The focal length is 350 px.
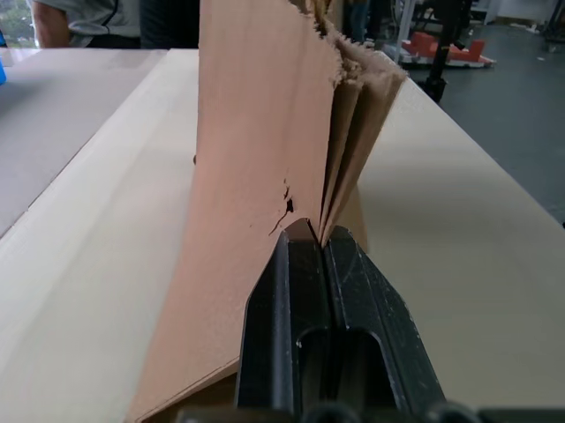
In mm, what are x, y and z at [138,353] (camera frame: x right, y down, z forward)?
(-67, 67, 165)

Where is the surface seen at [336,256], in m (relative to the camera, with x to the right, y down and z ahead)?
(0.012, 0.009, 0.071)

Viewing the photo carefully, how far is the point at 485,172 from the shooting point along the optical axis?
0.30 meters

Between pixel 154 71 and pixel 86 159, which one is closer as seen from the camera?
pixel 86 159

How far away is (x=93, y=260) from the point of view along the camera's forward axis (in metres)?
0.21

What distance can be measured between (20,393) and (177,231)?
11.4 cm

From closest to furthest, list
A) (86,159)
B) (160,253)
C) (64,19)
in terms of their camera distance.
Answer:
1. (160,253)
2. (86,159)
3. (64,19)

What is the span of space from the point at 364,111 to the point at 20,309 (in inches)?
8.07

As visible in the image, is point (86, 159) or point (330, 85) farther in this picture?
point (86, 159)

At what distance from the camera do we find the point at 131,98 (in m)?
0.42

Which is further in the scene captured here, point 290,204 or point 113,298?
point 113,298

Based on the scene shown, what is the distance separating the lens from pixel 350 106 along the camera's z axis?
2.60 inches

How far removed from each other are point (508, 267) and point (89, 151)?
34.1cm

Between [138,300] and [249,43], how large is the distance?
14.3 cm

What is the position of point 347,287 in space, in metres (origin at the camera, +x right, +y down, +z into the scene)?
(0.013, 0.014, 0.066)

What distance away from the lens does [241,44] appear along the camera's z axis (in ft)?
0.47

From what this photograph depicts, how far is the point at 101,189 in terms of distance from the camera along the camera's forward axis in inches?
10.58

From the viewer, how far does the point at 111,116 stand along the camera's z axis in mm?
376

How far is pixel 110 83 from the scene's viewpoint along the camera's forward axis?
0.46m

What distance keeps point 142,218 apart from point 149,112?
0.19 meters

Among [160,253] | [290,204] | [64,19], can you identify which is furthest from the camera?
[64,19]

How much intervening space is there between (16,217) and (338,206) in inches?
10.05

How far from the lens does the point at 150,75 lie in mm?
496
